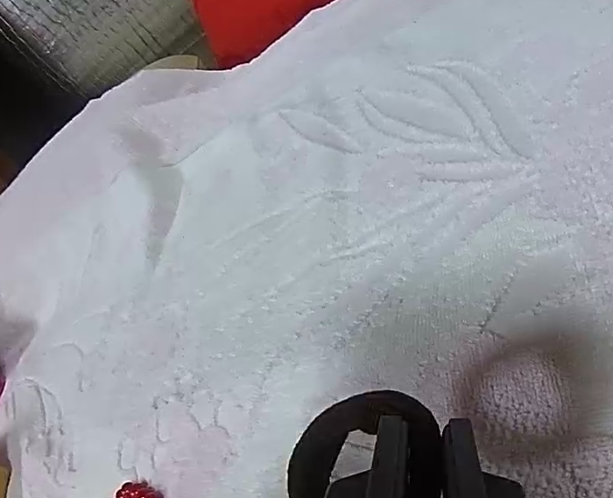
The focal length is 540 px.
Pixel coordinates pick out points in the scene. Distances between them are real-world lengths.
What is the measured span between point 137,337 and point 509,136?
0.261 m

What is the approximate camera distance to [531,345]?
0.522ft

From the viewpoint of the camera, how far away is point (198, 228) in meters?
0.375

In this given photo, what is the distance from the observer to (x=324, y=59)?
0.411m

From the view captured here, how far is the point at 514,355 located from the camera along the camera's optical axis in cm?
16.1

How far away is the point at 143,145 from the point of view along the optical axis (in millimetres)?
513

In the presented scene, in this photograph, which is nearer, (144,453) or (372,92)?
(144,453)

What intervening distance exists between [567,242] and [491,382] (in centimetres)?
5.6

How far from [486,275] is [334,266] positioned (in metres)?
0.079

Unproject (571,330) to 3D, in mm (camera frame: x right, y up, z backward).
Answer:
(83, -25, -153)

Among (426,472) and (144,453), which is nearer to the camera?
(426,472)

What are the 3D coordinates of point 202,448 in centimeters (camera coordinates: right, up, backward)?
(-5.1, -9.1, -23.8)

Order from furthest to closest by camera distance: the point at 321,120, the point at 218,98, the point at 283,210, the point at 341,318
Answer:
the point at 218,98 → the point at 321,120 → the point at 283,210 → the point at 341,318

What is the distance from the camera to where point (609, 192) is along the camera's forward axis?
0.172 meters

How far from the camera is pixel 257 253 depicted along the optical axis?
11.80 inches

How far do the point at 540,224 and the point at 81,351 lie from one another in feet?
1.207

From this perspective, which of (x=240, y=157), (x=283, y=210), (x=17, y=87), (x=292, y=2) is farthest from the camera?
(x=17, y=87)

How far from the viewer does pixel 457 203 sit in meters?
0.219

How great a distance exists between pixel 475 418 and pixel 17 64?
110.9cm

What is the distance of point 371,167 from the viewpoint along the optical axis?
0.907 feet

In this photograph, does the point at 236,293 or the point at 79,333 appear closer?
the point at 236,293

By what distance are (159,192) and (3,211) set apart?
373 mm

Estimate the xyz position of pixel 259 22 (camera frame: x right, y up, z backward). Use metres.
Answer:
(-0.069, 0.285, -0.639)
